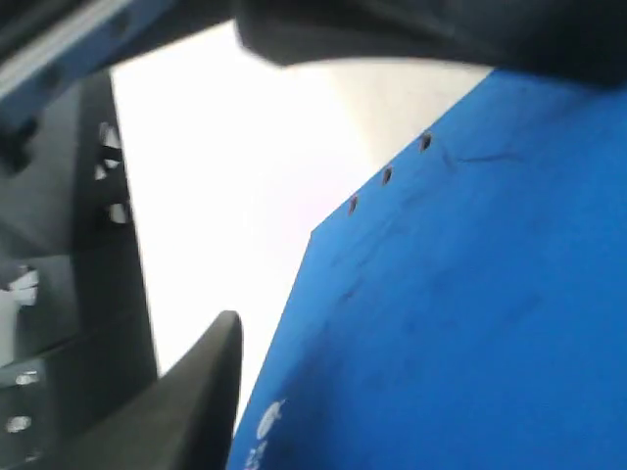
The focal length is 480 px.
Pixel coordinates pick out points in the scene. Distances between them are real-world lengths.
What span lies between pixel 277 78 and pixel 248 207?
8.3 centimetres

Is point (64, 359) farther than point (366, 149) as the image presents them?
Yes

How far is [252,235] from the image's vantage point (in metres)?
0.30

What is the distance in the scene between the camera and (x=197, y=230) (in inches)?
12.60

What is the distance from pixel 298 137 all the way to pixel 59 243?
327 mm

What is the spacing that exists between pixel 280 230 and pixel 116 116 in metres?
0.19

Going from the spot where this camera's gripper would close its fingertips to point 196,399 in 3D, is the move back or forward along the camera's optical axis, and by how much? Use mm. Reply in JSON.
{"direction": "back", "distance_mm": 53}

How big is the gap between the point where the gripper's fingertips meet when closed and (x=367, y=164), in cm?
16.4

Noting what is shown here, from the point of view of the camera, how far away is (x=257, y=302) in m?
0.29

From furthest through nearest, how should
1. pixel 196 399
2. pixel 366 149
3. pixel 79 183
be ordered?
pixel 79 183
pixel 366 149
pixel 196 399

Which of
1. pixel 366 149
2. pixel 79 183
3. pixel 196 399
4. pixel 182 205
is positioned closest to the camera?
pixel 196 399

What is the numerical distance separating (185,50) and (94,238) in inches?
9.74

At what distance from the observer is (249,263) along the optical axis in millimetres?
298

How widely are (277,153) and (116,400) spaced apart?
21.8cm

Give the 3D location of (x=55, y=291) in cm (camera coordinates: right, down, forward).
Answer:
(-26.4, 7.8, 50.1)

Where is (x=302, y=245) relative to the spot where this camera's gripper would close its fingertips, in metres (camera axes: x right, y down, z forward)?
(-0.005, -0.014, 0.162)

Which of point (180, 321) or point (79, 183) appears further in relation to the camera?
point (79, 183)

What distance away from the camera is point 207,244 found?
0.32 meters

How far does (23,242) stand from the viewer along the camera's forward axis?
0.49 m

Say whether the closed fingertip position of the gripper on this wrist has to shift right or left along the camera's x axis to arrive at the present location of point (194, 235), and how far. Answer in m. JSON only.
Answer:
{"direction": "left", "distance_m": 0.077}

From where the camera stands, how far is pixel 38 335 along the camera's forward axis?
495mm

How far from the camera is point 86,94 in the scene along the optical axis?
15.42 inches

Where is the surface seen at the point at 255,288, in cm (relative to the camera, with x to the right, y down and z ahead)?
(-3.5, 4.5, 29.4)

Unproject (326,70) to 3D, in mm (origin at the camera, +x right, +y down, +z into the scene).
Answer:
(9, -86, 287)

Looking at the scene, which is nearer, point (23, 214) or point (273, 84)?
point (273, 84)

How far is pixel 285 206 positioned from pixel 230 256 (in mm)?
50

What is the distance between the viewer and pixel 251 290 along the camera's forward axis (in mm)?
295
